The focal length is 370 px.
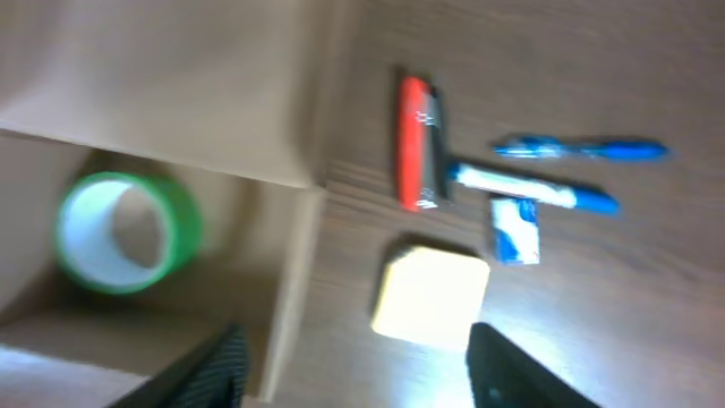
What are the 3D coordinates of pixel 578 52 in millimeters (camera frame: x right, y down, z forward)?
(182, -125, 302)

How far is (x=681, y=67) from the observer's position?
0.30 m

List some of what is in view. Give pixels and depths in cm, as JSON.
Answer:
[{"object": "red stick", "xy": [416, 143], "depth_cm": 28.8}]

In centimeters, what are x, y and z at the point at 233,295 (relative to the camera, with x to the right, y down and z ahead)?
(-11.0, 8.1, 32.1)

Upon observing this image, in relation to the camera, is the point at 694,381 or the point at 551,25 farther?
the point at 694,381

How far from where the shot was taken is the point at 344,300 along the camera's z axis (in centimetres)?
32.1

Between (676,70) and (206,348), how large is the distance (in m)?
0.40

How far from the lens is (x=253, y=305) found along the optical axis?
0.32 metres

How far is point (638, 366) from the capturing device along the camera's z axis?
1.063 feet

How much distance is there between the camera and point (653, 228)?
0.31 meters

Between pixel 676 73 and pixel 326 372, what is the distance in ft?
1.28

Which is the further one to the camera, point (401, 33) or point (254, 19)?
point (401, 33)

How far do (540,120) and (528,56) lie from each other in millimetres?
54

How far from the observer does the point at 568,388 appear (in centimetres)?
6.2

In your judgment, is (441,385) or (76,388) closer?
(76,388)

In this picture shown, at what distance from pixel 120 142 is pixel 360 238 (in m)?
0.19

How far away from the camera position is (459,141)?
1.013 feet

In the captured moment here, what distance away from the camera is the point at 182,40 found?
21.0 centimetres
